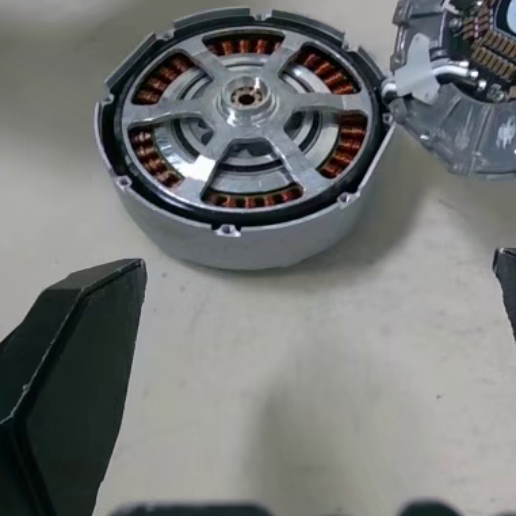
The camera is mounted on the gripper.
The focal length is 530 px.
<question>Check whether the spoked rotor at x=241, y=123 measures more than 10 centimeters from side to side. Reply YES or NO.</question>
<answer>NO</answer>
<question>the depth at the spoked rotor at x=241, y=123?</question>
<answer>6.5 inches</answer>
